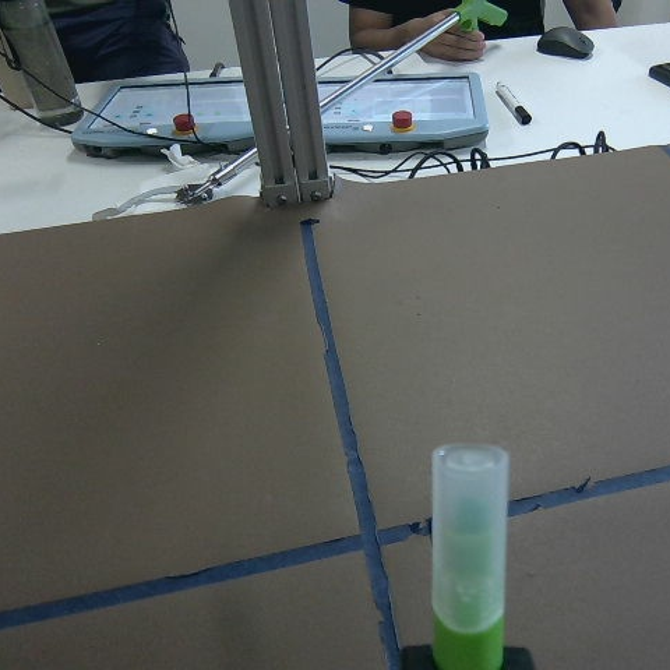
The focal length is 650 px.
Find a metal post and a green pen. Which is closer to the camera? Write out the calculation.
Metal post: at (277, 98), depth ≈ 55.7 cm
Green pen: at (471, 560), depth ≈ 15.6 cm
Compare the depths: 15.6 < 55.7
Answer: green pen
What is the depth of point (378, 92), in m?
1.03
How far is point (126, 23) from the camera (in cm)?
127.5
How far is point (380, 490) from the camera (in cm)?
39.1
